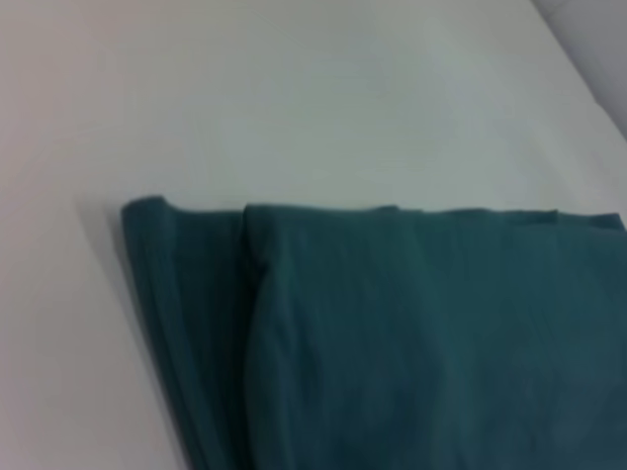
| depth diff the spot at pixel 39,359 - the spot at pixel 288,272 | -2.3 inches. |
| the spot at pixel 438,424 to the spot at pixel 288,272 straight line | 3.5 inches. |
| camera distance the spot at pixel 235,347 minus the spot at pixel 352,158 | -5.4 inches. |
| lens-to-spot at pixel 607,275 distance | 18.4 inches. |
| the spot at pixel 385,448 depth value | 9.1 inches. |
